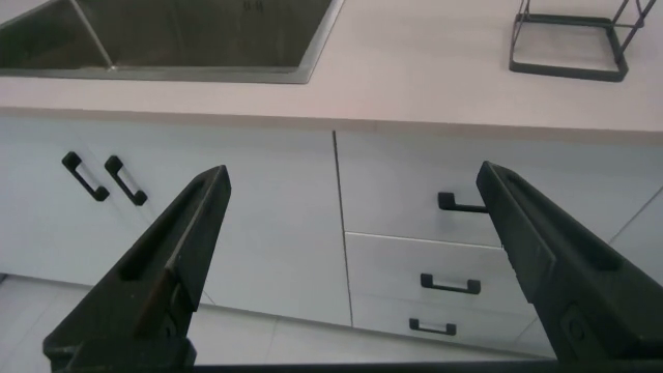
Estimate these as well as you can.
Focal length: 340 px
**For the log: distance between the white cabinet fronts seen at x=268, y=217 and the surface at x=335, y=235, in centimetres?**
roughly 11.8 cm

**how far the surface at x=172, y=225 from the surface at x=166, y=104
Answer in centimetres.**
Estimated: 38.4 cm.

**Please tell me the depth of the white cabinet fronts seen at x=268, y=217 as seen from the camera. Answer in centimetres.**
Looks like 57.6 cm.

